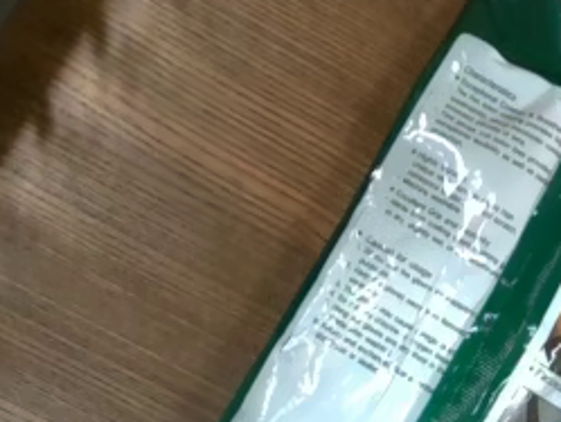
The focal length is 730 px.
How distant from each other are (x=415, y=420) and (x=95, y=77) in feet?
0.526

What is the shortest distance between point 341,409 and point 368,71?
0.118 metres

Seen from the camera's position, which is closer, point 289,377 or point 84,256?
point 289,377

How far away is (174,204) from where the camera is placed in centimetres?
25.9

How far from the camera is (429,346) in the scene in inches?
9.21

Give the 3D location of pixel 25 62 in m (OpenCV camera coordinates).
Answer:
(-0.091, -0.053, 0.263)

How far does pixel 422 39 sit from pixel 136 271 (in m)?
0.132

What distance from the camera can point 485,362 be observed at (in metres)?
0.232

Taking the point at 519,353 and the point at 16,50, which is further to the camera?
the point at 16,50

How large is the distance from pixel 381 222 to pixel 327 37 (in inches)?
2.83

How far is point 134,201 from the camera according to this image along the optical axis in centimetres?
25.9

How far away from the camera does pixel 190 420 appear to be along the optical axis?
0.829 feet

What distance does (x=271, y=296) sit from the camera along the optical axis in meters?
0.256

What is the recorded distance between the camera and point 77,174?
0.260 metres

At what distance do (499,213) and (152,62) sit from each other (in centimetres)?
13.2

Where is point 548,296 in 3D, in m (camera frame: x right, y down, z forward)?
(0.087, 0.028, 0.236)

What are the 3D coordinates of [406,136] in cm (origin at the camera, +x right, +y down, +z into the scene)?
(4.3, -2.5, 24.7)

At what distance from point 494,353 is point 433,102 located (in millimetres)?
85

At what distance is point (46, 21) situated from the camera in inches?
10.41

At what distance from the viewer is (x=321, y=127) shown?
0.261m

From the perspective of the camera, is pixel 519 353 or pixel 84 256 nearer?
pixel 519 353
